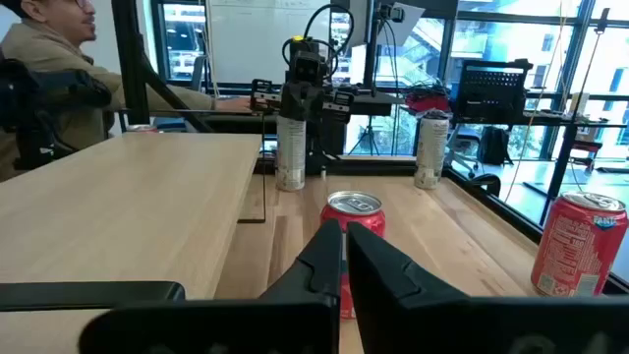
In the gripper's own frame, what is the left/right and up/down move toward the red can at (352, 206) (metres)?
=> 0.019 m right / 0.076 m down
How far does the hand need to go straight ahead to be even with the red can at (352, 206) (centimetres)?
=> 17.8 cm
